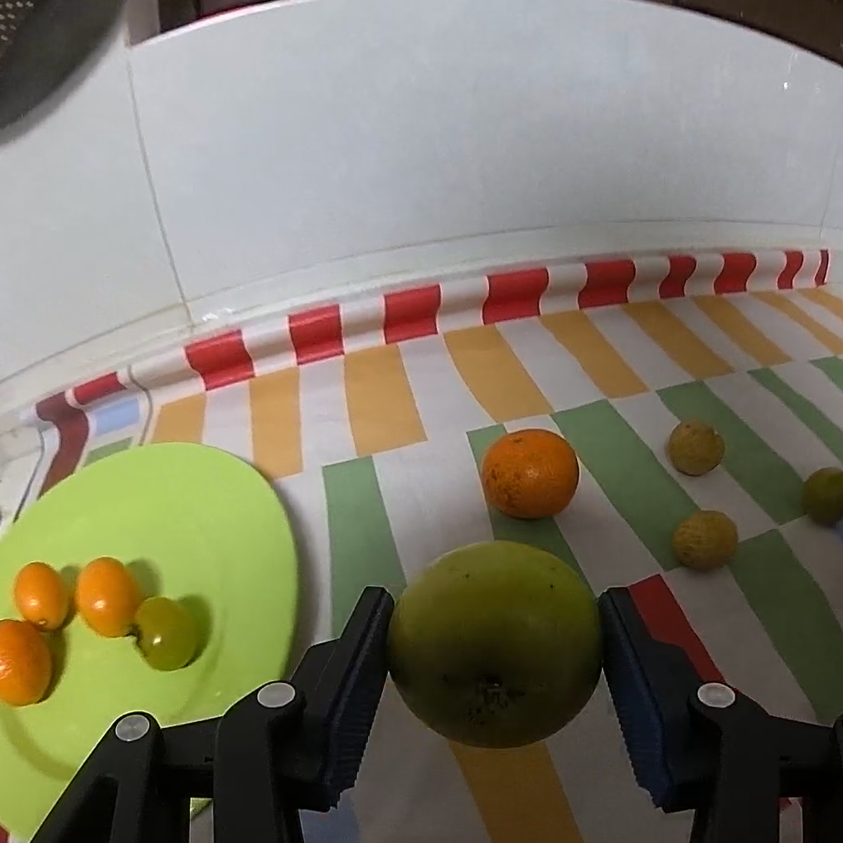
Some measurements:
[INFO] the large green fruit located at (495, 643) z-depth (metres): 0.093
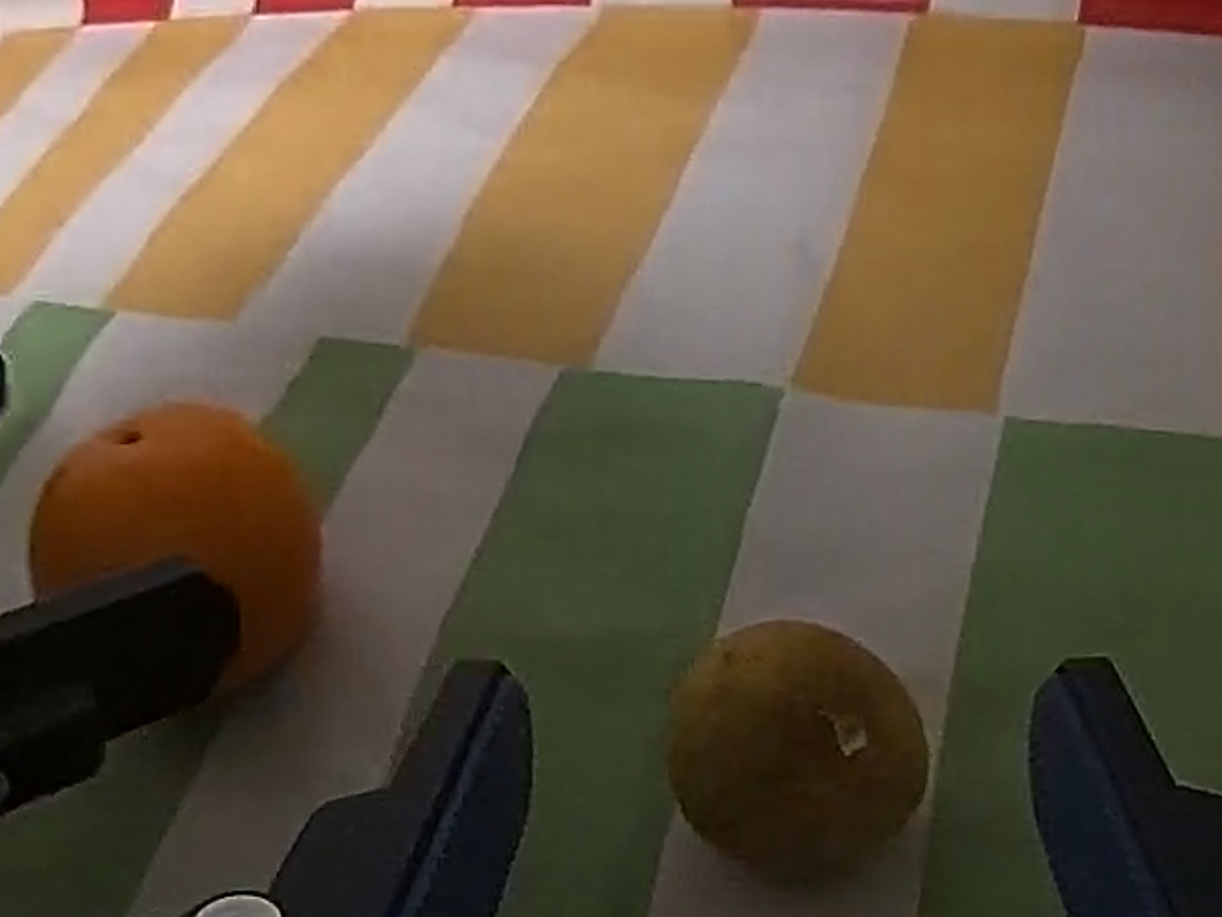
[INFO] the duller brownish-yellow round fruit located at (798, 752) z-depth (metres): 0.122
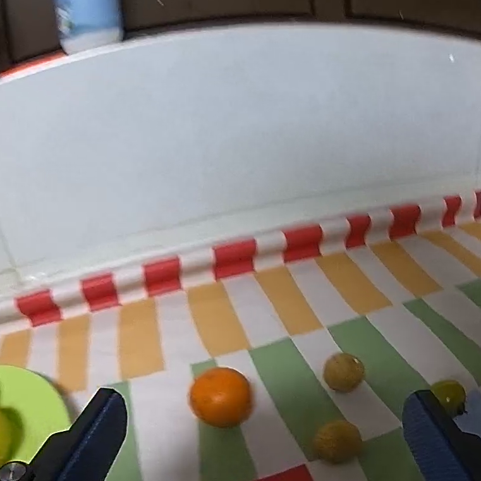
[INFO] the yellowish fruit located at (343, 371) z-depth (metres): 0.258
